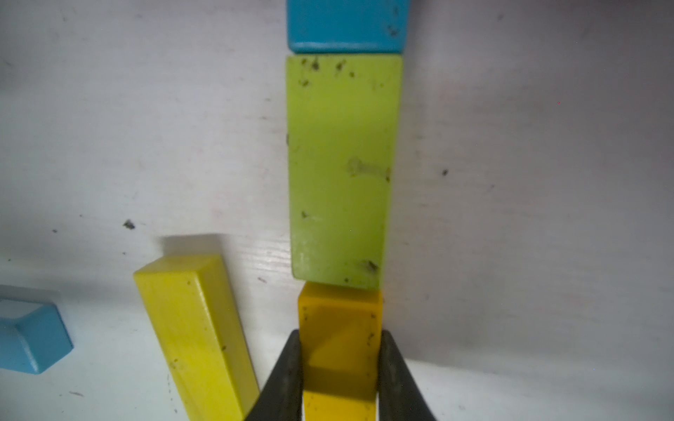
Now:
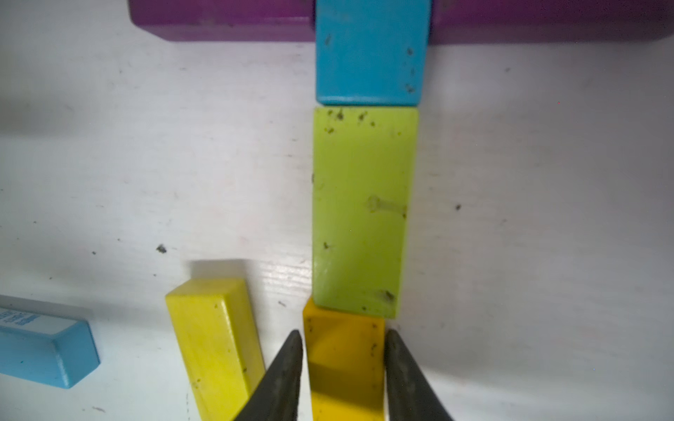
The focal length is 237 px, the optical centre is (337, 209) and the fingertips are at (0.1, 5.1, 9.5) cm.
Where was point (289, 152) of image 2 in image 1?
[263, 114]
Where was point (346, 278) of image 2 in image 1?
[326, 248]
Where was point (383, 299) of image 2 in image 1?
[366, 270]
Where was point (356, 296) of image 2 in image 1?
[337, 268]
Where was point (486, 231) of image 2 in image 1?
[473, 198]
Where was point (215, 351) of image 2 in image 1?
[191, 330]
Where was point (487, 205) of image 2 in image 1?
[476, 169]
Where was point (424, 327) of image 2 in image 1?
[408, 299]
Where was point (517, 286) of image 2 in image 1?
[506, 256]
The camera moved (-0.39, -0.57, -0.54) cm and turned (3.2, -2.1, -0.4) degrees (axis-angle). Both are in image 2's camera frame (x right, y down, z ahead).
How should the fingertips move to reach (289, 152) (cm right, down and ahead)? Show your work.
Match in image 1: (263, 114)
Lens distortion: small, but non-square pixels can throw off triangulation
Estimated depth ≈ 8.6 cm
Right of the camera ≈ -1.8 cm
Down from the camera ≈ -1.9 cm
Offset = (right, down, depth) − fingertips = (-1.8, -1.9, 8.6) − (0.1, 5.1, 9.5) = (-1.9, -7.0, -0.9) cm
Between the fingers? no
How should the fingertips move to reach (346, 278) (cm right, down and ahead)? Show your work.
Match in image 1: (326, 248)
Lens distortion: small, but non-square pixels can throw off triangulation
Estimated depth ≈ 7.7 cm
Right of the camera = (x − centre x) × depth / focal length = (346 − 337) × 7.7 / 237 = 0.3 cm
Down from the camera = (y − centre y) × depth / focal length = (278 − 209) × 7.7 / 237 = 2.2 cm
Offset = (right, down, depth) − fingertips = (0.3, 2.2, 7.7) − (0.1, 5.1, 9.5) = (0.2, -2.9, -1.8) cm
Between the fingers? no
